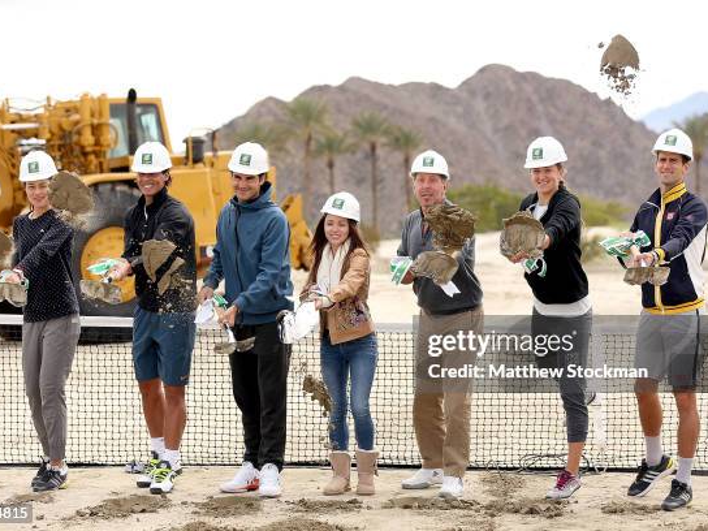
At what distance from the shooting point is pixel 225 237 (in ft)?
25.4

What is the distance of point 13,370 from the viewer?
13.4 metres

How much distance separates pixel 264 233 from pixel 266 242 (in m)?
0.06

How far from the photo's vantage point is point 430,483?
7.93 metres

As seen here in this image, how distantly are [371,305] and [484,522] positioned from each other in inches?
595

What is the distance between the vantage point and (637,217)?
7.43m

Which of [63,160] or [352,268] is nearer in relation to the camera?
[352,268]

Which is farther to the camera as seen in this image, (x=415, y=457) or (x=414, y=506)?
(x=415, y=457)

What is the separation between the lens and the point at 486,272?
30801 millimetres

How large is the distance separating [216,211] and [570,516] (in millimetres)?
10192

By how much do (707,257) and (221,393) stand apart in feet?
88.0

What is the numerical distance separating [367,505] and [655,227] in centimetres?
236

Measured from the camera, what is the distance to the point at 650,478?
7.59 meters

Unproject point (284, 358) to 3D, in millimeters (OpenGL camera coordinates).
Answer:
(-433, -578, -7734)

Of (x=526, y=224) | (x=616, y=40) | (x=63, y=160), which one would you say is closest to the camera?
(x=526, y=224)

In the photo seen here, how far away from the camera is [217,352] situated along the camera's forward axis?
765cm

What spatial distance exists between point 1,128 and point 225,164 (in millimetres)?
3008

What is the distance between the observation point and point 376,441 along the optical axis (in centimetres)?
962

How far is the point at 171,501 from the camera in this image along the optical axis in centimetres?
752

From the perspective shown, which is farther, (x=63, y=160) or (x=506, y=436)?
(x=63, y=160)

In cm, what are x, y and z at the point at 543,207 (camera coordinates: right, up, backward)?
(111, 34, -734)

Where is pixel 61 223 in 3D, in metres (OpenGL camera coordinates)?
(-1.85, 0.27, -7.88)

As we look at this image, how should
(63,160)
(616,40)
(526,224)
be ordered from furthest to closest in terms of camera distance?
(63,160) > (616,40) > (526,224)
